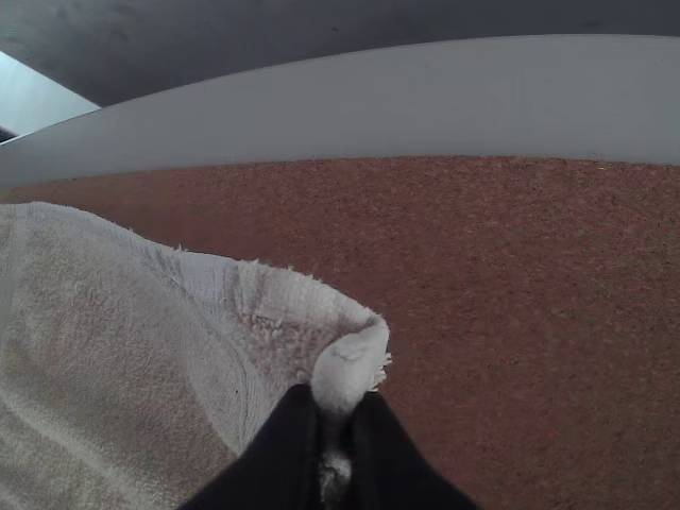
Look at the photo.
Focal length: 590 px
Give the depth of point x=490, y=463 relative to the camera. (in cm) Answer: roughly 16.5 cm
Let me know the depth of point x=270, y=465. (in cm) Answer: roughly 6.2 cm
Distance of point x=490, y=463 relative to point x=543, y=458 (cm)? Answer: roughly 1.7 cm
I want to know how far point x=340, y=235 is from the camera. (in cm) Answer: roughly 21.2 cm
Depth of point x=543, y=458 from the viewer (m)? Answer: roughly 0.157 m
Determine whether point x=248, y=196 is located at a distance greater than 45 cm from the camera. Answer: no
